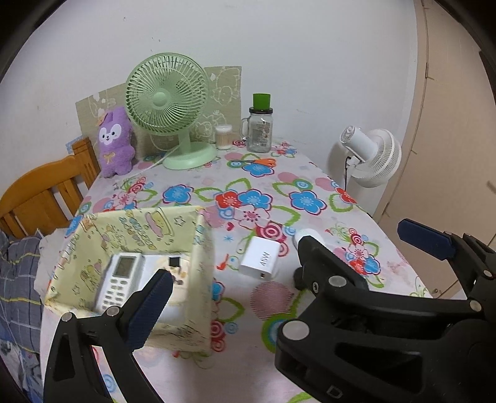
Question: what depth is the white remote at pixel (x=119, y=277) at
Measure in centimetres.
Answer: 21.7 cm, roughly.

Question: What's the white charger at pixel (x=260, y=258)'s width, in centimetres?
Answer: My estimate is 4.6 cm.

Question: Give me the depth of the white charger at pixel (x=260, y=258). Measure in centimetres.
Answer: Maybe 25.7 cm.

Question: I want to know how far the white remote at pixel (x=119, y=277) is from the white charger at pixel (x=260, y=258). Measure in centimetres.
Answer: About 20.8 cm, straight-line.

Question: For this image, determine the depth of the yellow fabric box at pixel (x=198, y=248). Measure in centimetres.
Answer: Somewhere near 18.2 cm.

